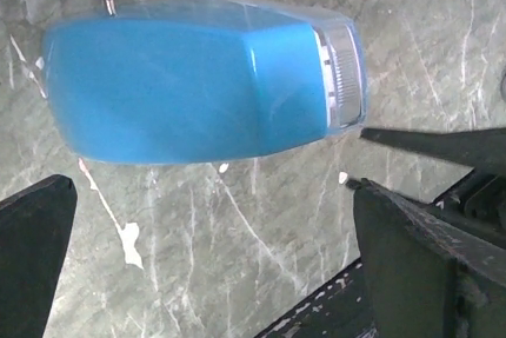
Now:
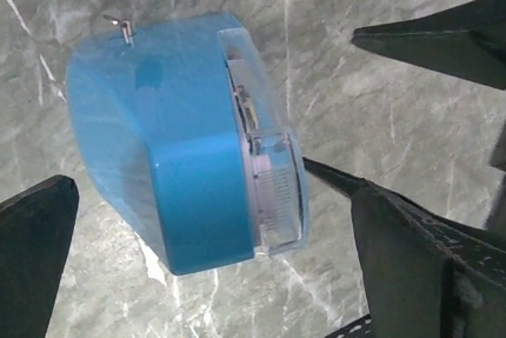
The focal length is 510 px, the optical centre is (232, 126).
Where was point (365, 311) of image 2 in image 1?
[327, 279]
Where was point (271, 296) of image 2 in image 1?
[243, 271]
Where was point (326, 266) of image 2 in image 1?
[291, 236]
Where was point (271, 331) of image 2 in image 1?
[245, 307]
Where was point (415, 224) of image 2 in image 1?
on the gripper
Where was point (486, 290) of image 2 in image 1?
on the gripper
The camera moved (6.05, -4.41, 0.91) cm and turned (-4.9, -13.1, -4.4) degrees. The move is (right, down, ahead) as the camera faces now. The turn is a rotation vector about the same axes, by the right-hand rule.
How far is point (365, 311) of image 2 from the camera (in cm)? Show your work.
Match in image 1: (327, 279)
Lens distortion: small
With the camera's turn undone = (327, 279) rotated by (4.9, 13.1, 4.4) degrees = (440, 253)
Shift in x = 440 - 365 = 75 px
Pixels from centre = 440 - 232 = 208 px
Depth = (focal length · move right - pixels from centre · move ahead) / shift = (510 · 6.05 - 208 · 0.91) / 75 = (3085.5 - 189.28) / 75 = 2896.22 / 75 = 38.6 cm
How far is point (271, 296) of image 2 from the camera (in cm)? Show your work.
Match in image 1: (243, 271)
Lens distortion: small
With the camera's turn undone = (243, 271) rotated by (4.9, 13.1, 4.4) degrees = (351, 233)
Shift in x = 351 - 271 = 80 px
Pixels from centre = 351 - 232 = 119 px
Depth = (focal length · move right - pixels from centre · move ahead) / shift = (510 · 6.05 - 119 · 0.91) / 80 = (3085.5 - 108.29) / 80 = 2977.21 / 80 = 37.2 cm
